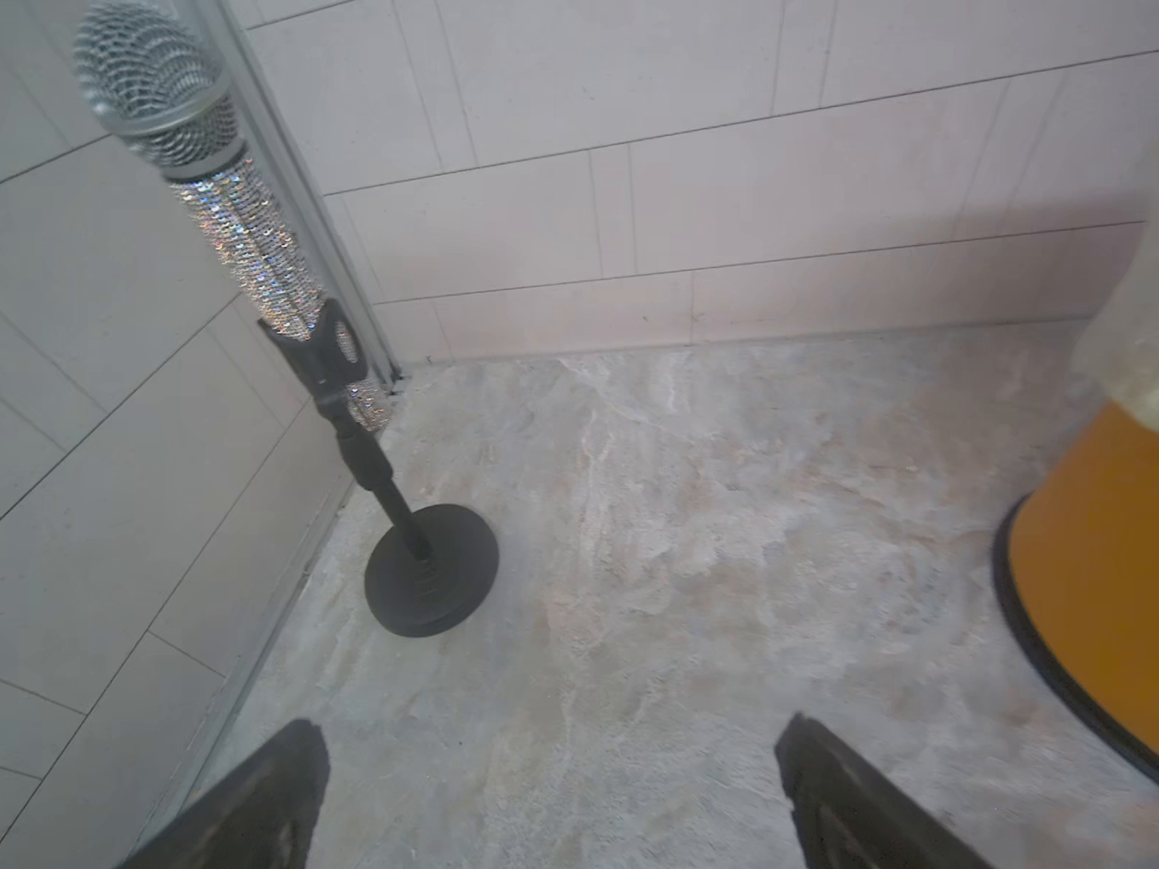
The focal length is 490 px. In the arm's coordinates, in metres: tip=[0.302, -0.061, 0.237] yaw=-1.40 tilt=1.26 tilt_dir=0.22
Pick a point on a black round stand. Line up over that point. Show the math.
Black round stand: pixel (429, 573)
Going straight down, the gripper lands: below the image
Error right in the image ~ -0.139 m
Error up in the image ~ 0.179 m
Image right, in the arm's axes = (cos(yaw), sin(yaw)) = (cos(-1.40), sin(-1.40)) = (0.170, -0.985)
Image up, in the arm's axes = (-sin(yaw), cos(yaw)) = (0.985, 0.170)
Move = error right * image right + error up * image up = -0.139 * (0.170, -0.985) + 0.179 * (0.985, 0.170) = (0.153, 0.167) m
Target = tip + move = (0.302, -0.061) + (0.153, 0.167) = (0.455, 0.106) m
Distance to move = sqrt(0.153**2 + 0.167**2) = 0.226 m
Lined up to begin with (within 0.02 m)? 0.226 >= 0.02, so no
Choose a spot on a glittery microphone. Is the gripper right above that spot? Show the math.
Glittery microphone: pixel (243, 227)
Going straight down, the gripper lands: below the image
Error right in the image ~ -0.136 m
Error up in the image ~ 0.193 m
Image right, in the arm's axes = (cos(yaw), sin(yaw)) = (cos(-1.40), sin(-1.40)) = (0.170, -0.985)
Image up, in the arm's axes = (-sin(yaw), cos(yaw)) = (0.985, 0.170)
Move = error right * image right + error up * image up = -0.136 * (0.170, -0.985) + 0.193 * (0.985, 0.170) = (0.167, 0.167) m
Target = tip + move = (0.302, -0.061) + (0.167, 0.167) = (0.469, 0.106) m
Distance to move = sqrt(0.167**2 + 0.167**2) = 0.236 m
Lined up (within 0.02 m)? 0.236 >= 0.02, so no
